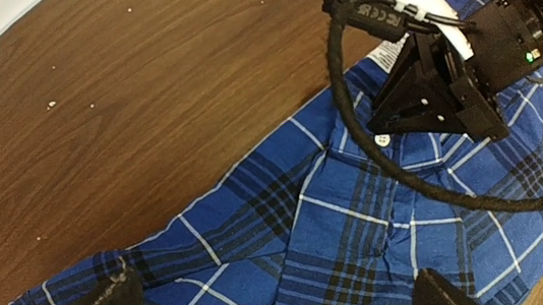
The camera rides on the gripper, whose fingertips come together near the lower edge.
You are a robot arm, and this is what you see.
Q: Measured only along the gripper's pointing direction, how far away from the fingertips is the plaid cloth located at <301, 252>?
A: 10.0 cm
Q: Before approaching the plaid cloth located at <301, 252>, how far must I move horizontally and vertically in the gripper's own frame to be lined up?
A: 1.7 cm to the right, then 9.0 cm down
